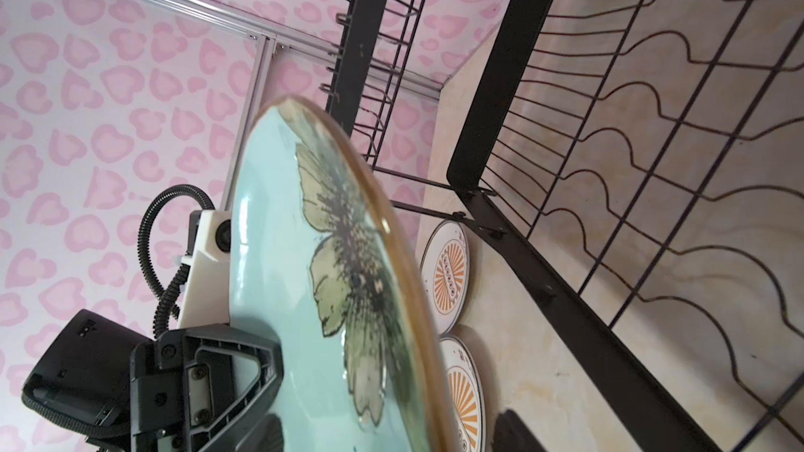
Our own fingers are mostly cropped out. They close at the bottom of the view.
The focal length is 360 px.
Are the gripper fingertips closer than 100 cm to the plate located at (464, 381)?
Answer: yes
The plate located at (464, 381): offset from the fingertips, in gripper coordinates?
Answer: 10.3 cm to the right / 29.1 cm down / 27.7 cm forward
